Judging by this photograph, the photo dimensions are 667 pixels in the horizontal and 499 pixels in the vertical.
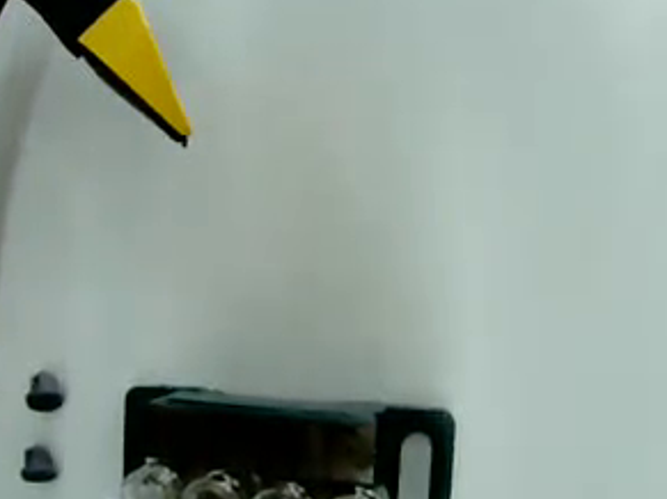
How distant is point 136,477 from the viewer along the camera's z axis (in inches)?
5.26

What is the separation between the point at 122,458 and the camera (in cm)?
18.5

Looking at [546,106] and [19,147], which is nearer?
[546,106]

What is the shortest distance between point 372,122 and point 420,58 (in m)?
0.043

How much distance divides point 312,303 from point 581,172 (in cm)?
13.1

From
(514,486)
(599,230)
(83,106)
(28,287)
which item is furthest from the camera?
(83,106)

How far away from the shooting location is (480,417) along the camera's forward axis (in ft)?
0.575

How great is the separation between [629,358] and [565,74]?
137 mm

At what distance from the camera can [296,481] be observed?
0.134m

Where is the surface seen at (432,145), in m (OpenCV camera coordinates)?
(0.042, -0.046, 0.205)

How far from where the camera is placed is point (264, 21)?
0.233 m

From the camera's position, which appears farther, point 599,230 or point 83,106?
point 83,106

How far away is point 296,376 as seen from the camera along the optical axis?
187 millimetres

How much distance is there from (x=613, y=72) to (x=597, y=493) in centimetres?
20.0

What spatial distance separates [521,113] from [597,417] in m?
0.138

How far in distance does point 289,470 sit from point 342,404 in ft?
0.154

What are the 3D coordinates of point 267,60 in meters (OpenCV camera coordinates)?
(-0.033, -0.094, 0.226)

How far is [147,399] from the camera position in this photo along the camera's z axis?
18.7cm

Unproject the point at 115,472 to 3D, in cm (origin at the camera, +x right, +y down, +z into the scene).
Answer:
(-9.8, 9.7, 18.4)

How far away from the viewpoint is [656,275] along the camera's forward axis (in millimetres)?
181

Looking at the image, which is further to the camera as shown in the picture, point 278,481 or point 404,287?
point 404,287

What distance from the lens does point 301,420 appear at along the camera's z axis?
0.142 m

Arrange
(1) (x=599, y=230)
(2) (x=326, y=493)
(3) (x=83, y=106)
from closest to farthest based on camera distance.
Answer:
(2) (x=326, y=493), (1) (x=599, y=230), (3) (x=83, y=106)
